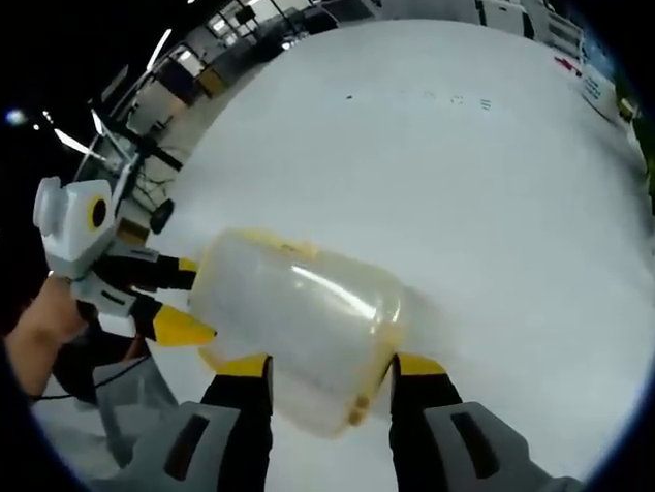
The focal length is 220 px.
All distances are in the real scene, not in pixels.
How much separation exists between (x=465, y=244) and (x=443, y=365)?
0.10 m

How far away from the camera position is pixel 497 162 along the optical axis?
16.5cm

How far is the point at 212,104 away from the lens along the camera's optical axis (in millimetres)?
3199

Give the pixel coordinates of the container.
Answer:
[301, 318]

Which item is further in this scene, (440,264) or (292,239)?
(292,239)

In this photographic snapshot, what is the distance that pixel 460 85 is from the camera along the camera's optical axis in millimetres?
215

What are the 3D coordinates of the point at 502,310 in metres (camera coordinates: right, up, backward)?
(0.141, -0.051, -0.129)

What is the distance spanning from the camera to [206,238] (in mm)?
324

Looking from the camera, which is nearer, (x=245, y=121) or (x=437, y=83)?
(x=437, y=83)

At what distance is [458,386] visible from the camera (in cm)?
12.4

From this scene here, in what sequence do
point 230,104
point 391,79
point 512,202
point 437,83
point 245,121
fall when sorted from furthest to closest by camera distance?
point 230,104, point 245,121, point 391,79, point 437,83, point 512,202

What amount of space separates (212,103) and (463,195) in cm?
483.5

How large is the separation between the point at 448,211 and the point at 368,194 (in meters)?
0.08

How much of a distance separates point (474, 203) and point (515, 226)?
4.6 centimetres

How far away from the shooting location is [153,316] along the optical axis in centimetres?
11.7

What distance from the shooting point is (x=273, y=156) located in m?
0.31

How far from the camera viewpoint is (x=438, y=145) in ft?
0.66

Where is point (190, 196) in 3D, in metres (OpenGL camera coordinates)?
(-0.309, 0.113, -0.417)
